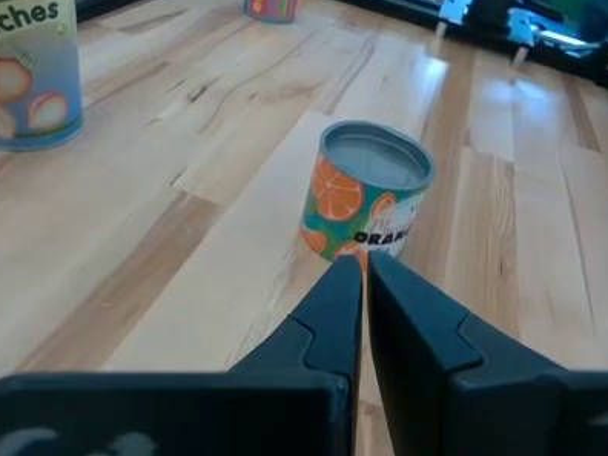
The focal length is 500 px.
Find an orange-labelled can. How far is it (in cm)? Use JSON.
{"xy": [370, 206], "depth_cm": 25.1}
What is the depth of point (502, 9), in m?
0.634
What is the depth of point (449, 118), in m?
0.460
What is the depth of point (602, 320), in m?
0.290
